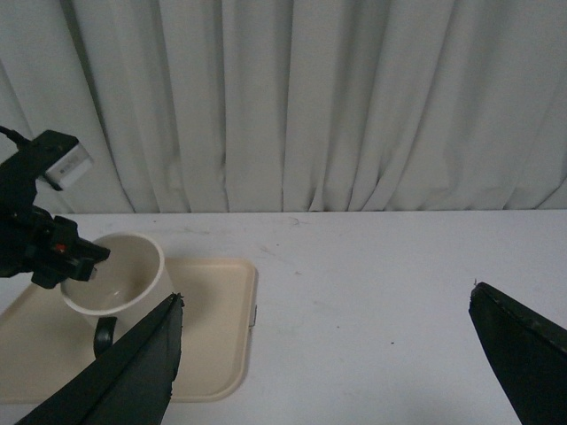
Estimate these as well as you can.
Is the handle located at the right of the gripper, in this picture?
Nope.

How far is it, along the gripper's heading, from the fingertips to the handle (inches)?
Around 6.1in forward.

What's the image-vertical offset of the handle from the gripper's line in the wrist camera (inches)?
Estimate: 7.2in down.

